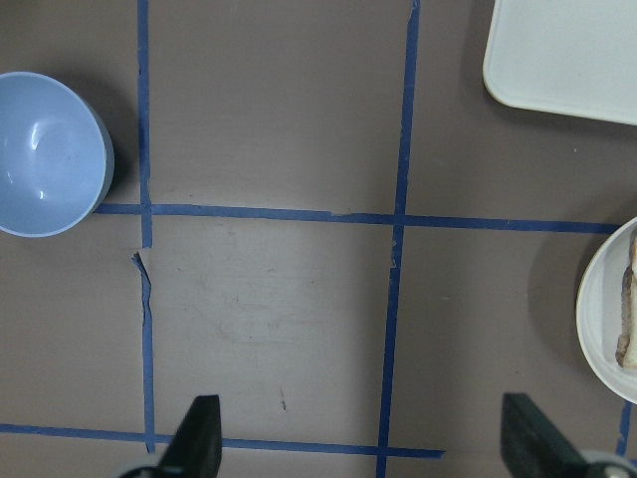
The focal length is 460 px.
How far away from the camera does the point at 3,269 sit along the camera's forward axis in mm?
453

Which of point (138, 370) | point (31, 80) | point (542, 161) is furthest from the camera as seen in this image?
point (138, 370)

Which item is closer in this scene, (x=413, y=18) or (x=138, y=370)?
(x=413, y=18)

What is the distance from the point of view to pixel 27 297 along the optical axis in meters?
0.457

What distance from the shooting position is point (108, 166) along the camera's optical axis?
400 mm

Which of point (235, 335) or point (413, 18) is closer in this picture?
point (413, 18)

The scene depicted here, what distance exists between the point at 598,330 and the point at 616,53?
0.251 metres

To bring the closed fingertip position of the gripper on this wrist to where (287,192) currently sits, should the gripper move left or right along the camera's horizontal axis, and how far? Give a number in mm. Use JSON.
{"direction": "left", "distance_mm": 44}

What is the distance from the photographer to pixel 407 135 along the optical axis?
422 millimetres

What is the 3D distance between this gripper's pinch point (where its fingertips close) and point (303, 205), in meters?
0.291

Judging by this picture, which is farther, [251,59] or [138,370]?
[138,370]

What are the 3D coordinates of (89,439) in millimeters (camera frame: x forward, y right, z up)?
(479, -242, -207)

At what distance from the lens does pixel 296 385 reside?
0.463 metres

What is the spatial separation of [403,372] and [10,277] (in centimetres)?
40.0

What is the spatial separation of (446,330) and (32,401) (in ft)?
1.404

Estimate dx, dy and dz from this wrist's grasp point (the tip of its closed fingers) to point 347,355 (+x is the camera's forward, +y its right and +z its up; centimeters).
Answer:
(29.6, 1.4, -5.5)

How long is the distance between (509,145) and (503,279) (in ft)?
0.409

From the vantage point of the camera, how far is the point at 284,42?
0.412m

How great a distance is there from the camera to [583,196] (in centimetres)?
42.6

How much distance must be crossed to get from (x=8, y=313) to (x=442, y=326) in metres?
0.431

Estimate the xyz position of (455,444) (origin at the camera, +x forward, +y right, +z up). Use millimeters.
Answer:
(468, 136, -207)

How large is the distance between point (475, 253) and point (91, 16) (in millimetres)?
413

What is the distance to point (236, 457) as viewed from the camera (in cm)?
47.7

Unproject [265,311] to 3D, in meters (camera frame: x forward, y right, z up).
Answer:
(0.452, -0.055, -0.069)

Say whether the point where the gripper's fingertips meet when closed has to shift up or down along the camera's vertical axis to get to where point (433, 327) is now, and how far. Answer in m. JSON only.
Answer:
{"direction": "down", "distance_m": 0.026}

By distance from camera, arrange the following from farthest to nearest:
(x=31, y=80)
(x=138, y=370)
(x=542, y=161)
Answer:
(x=138, y=370) > (x=542, y=161) > (x=31, y=80)

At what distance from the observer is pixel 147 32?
1.359 ft
